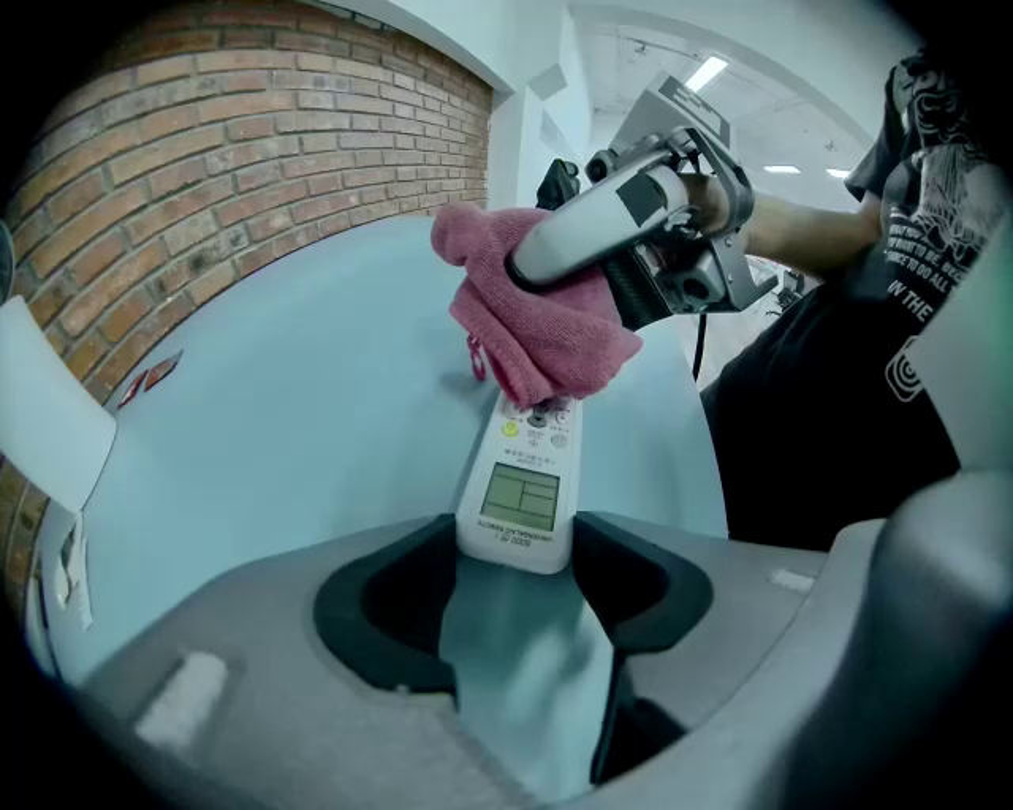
<question>Give your best guess for how wide the white remote control is. (Unit: centimeters)</question>
<answer>About 4.7 cm.</answer>
<question>What depth would a depth sensor at the camera report for the white remote control (centimeters)?</question>
<answer>About 9.5 cm.</answer>
<question>For the log: distance between the pink cloth @ <561, 342> and the white remote control @ <518, 505> (centimeters)?</question>
<answer>About 7.1 cm.</answer>
<question>Tell me the distance from the camera to the pink cloth. (Unit: centimeters)</question>
<answer>About 9.8 cm.</answer>
